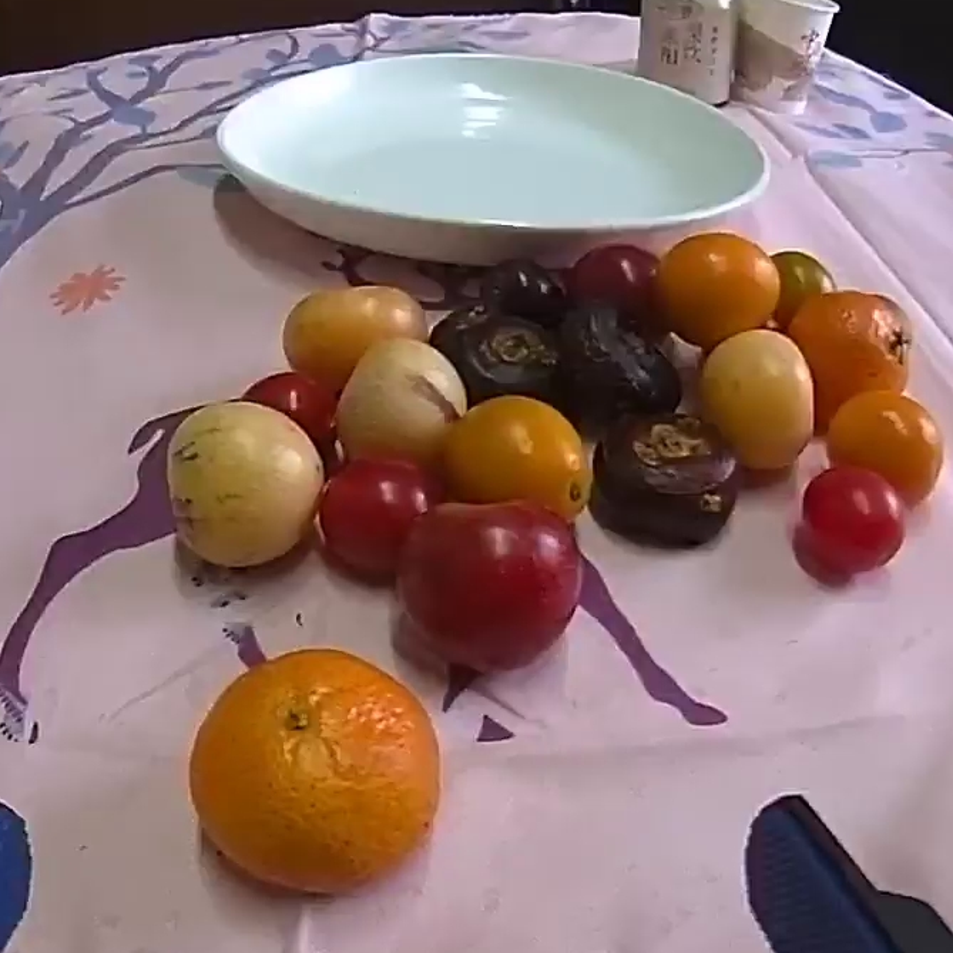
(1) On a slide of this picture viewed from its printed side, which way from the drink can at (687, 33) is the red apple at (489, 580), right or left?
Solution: left
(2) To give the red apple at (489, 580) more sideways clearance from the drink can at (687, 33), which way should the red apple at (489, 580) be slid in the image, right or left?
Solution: left
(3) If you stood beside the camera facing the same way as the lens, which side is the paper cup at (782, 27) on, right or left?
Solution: right
